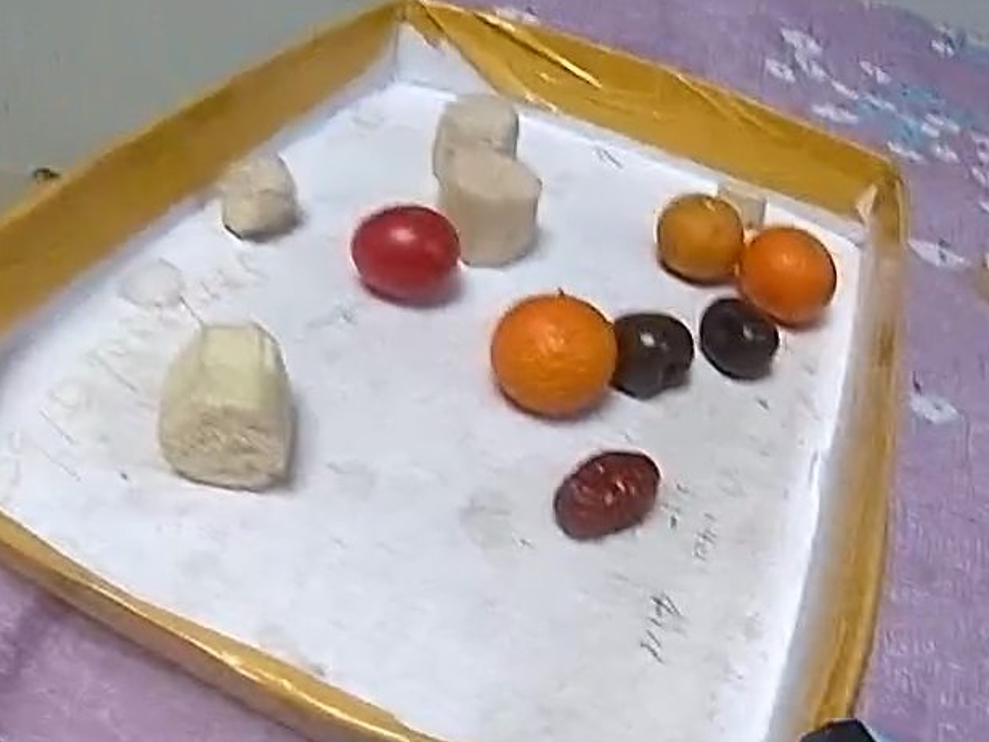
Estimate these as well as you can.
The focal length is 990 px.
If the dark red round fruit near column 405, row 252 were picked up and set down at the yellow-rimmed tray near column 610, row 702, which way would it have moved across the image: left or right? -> right
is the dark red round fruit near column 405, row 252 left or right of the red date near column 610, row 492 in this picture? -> left
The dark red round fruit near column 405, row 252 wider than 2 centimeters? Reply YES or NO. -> YES
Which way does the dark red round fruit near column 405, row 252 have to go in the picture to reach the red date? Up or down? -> down
